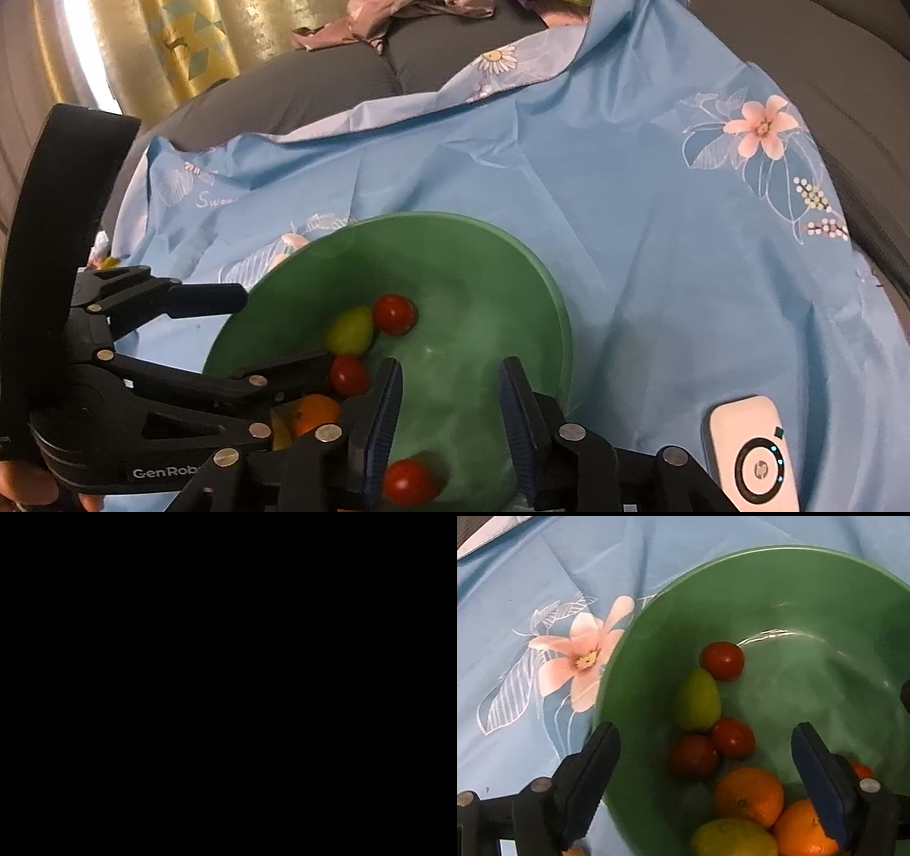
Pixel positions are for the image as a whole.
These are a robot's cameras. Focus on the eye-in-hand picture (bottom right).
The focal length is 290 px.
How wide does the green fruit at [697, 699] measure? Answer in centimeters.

3.1 cm

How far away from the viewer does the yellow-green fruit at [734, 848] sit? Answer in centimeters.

10.8 cm

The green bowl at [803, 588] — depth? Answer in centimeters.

18.5 cm

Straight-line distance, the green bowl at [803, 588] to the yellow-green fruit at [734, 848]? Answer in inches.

6.3 in

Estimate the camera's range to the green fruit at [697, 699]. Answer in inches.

7.1 in

